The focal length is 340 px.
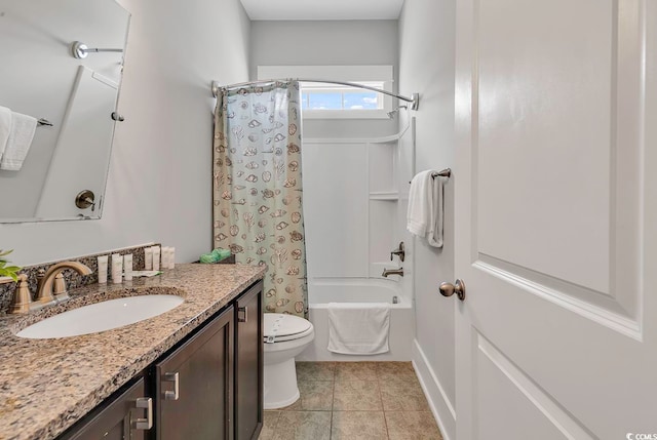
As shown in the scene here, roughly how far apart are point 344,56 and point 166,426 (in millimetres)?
3322

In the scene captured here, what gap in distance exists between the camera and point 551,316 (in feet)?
1.99

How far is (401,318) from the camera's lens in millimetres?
2545

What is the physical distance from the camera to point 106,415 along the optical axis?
0.56m

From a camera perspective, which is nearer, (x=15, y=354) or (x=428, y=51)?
(x=15, y=354)

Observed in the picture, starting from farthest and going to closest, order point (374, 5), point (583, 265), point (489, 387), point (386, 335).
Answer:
1. point (374, 5)
2. point (386, 335)
3. point (489, 387)
4. point (583, 265)

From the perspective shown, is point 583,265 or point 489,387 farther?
point 489,387

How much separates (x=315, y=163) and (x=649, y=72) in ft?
10.2

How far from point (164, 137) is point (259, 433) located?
1505 millimetres

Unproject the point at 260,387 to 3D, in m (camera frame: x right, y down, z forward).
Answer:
(-0.32, 0.78, 1.59)

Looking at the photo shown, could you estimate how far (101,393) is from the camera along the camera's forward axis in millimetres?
523

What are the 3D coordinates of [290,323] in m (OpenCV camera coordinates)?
(-0.24, 0.64, 2.12)

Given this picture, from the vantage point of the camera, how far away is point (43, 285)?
976 millimetres

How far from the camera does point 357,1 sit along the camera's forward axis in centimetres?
299

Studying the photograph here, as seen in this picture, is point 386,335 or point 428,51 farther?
point 386,335

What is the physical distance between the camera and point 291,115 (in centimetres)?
231

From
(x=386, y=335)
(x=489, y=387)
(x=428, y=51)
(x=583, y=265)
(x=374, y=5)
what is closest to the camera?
(x=583, y=265)

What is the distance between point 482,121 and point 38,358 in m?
1.07

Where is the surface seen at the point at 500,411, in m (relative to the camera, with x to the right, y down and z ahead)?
(0.40, 0.44, 0.79)

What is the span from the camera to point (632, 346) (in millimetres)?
450

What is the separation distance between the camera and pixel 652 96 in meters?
0.43

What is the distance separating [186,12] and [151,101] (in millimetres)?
701

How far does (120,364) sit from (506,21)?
3.39 feet
